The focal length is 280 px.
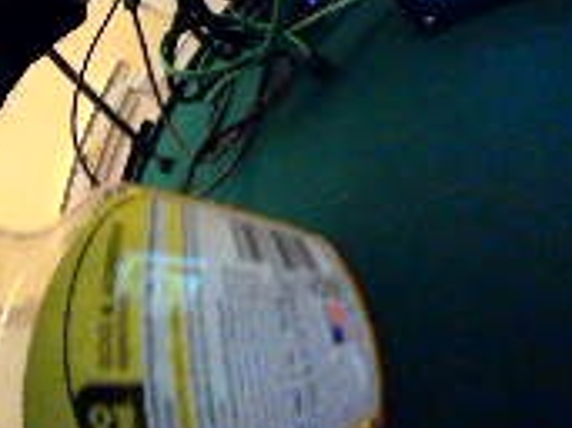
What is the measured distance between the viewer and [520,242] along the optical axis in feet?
0.21

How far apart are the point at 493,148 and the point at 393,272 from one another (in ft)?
0.20

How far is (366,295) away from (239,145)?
0.636 feet

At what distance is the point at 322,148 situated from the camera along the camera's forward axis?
0.15 m

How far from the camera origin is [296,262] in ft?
0.29

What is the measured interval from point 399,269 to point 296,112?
0.14m

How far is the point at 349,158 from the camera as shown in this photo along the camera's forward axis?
134mm

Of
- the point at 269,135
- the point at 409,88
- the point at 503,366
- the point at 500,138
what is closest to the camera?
the point at 503,366

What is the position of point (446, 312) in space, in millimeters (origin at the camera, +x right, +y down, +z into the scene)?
(53, 32, 76)

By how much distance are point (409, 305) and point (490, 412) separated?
1.91 inches

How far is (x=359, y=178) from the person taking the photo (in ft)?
0.41

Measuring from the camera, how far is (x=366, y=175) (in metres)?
0.12

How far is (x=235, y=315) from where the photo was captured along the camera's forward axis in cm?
6.2

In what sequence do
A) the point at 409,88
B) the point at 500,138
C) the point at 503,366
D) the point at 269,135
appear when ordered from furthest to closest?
the point at 269,135
the point at 409,88
the point at 500,138
the point at 503,366

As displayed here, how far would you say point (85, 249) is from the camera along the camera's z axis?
0.05 metres

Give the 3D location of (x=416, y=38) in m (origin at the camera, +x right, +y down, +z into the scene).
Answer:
(0.068, -0.097, 0.117)

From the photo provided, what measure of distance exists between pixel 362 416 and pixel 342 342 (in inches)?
1.00

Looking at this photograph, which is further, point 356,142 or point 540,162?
point 356,142

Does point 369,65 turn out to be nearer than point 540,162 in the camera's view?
No

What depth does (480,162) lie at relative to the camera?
0.08m

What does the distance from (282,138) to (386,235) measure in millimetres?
116

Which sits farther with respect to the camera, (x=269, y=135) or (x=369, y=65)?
(x=269, y=135)

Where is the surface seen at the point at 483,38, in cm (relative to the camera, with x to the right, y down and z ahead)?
(8.7, -8.3, 8.6)
